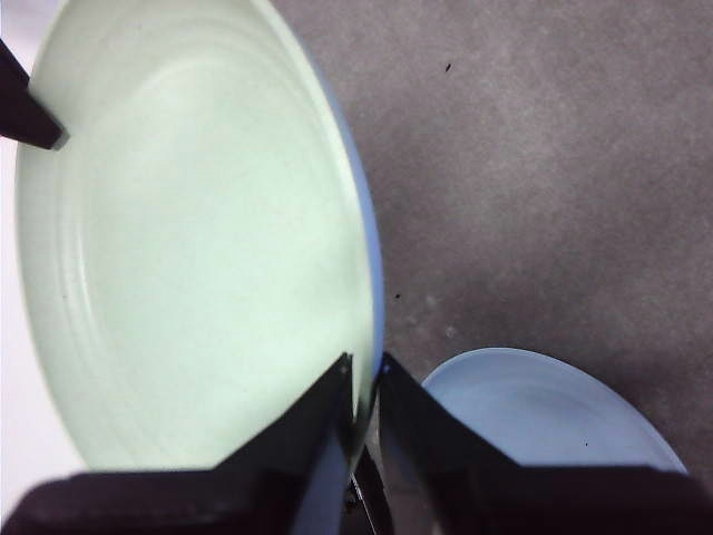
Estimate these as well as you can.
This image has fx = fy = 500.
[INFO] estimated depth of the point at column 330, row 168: 5.3 in
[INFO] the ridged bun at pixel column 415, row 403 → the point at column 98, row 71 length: Ridged bun not found
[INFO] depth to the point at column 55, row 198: 8.3 in
